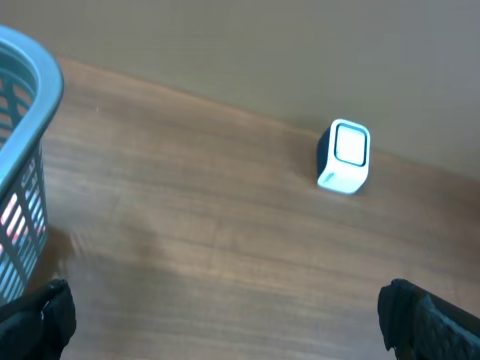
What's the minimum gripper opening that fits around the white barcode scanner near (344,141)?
Just about 3.8 inches.

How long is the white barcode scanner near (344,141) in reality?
My estimate is 5.7 inches.

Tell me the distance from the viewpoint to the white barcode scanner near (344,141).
Its depth is about 24.9 inches.

